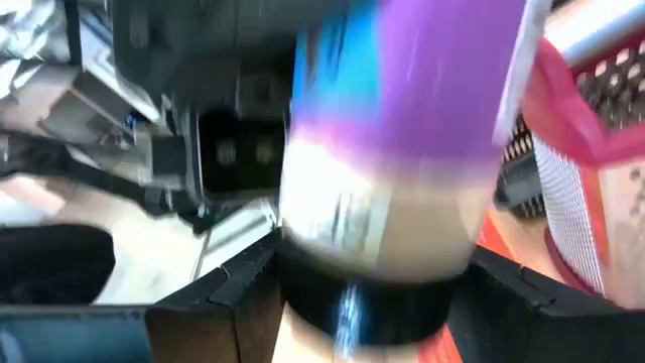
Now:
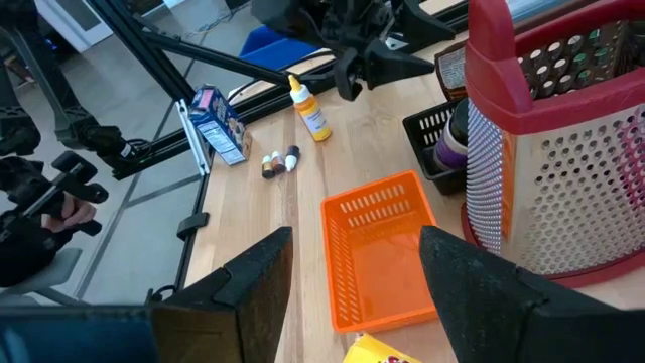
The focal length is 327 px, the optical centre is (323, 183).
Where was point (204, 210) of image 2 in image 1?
hidden
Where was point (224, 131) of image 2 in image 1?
hidden
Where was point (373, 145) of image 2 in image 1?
hidden
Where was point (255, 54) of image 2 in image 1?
hidden
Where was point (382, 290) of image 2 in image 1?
hidden
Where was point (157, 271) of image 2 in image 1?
hidden
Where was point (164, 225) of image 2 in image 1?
hidden
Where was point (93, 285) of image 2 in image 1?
hidden
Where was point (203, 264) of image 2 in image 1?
hidden
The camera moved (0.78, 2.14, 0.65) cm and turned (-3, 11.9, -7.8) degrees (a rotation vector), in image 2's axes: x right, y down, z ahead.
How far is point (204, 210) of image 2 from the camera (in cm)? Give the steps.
In image 1: hidden, so can't triangulate
Depth ≈ 55.7 cm
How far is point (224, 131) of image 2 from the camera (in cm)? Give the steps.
In image 1: hidden, so can't triangulate
Depth ≈ 54.6 cm
